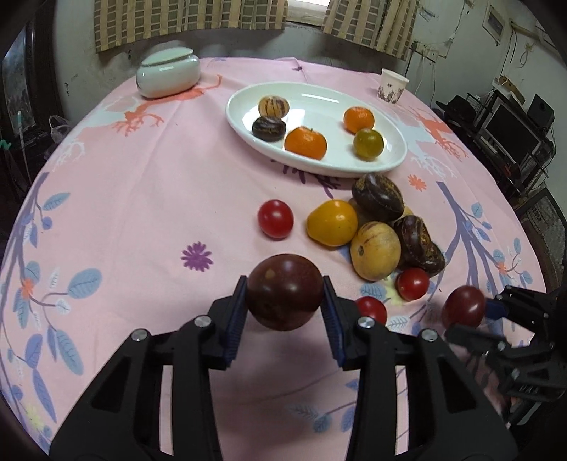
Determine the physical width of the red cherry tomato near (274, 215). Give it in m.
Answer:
0.028
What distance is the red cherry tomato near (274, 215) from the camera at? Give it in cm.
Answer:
17.0
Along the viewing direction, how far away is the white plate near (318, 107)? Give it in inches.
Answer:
12.9
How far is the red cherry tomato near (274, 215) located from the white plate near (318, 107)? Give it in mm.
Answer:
256
